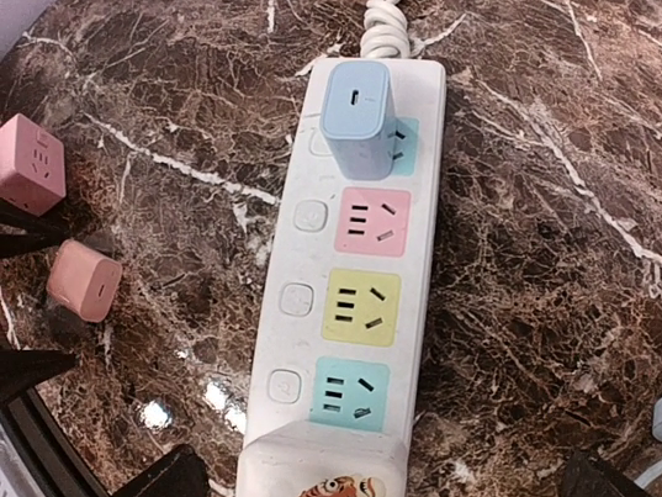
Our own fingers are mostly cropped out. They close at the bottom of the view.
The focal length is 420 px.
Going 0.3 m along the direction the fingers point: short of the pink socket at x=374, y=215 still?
No
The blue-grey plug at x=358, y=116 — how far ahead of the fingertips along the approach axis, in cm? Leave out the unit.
11.8
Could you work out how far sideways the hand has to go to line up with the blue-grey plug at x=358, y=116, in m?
0.011 left
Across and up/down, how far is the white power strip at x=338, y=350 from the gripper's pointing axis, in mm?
21 left; 31 down
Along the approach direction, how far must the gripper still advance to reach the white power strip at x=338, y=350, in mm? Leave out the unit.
92
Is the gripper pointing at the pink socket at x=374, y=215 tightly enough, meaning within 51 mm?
Yes
